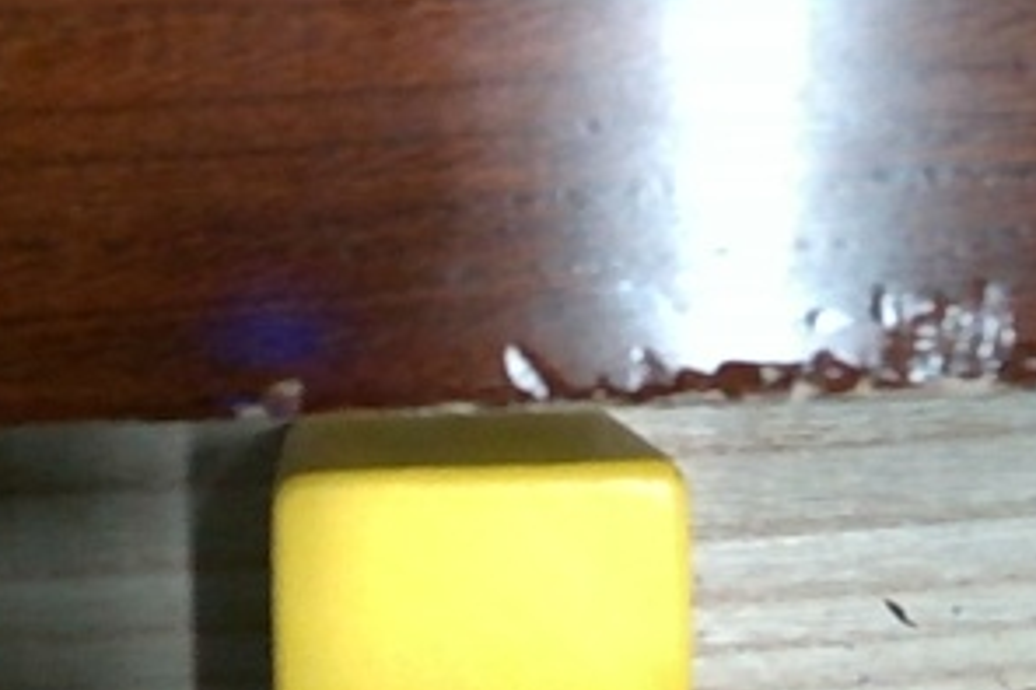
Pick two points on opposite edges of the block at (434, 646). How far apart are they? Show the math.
Real size: about 5.3 cm
Edges: (271, 646), (691, 646)
Apparent size = 691 - 271 = 420 px
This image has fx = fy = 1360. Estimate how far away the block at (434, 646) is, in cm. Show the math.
Depth = focal length * real size / apparent size = 1360 * 5.3 / 420 = 17.2 cm
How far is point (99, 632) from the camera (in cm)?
21.0
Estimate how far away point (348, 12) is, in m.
0.12
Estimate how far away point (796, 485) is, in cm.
21.8
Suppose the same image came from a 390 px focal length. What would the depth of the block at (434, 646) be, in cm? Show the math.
Depth = focal length * real size / apparent size = 390 * 5.3 / 420 = 4.9 cm
